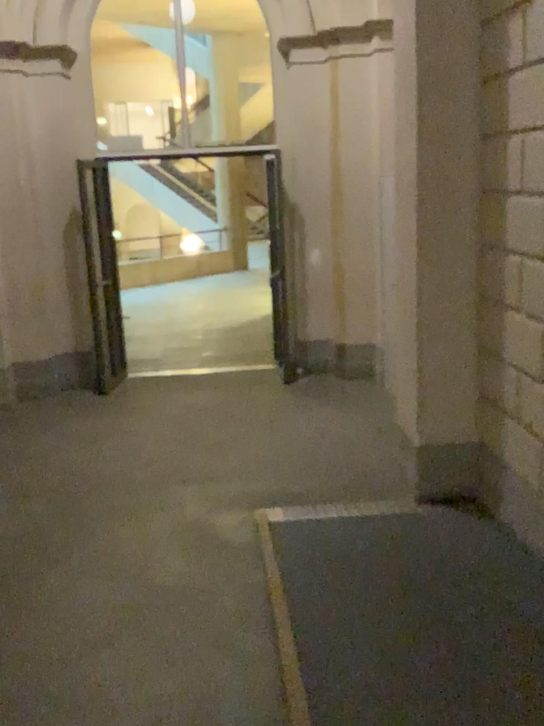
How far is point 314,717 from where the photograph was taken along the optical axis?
2.82 meters

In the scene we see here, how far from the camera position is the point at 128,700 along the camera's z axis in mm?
3378

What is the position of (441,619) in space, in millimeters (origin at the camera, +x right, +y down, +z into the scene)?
(663, 1004, 3550)

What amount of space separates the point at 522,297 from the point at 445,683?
6.64 feet

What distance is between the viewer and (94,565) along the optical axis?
15.2 feet

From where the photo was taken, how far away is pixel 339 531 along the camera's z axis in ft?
15.7

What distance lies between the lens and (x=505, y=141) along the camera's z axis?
4524 millimetres

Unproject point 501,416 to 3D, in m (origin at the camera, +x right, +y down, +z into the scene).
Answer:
(1.25, 0.29, 5.01)

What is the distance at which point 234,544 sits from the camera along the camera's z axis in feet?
16.0

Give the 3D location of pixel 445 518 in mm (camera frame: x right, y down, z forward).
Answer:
(950, 848, 4973)

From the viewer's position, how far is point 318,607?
12.3ft

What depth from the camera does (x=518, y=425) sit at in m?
4.60

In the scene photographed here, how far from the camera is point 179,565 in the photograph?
4.61m
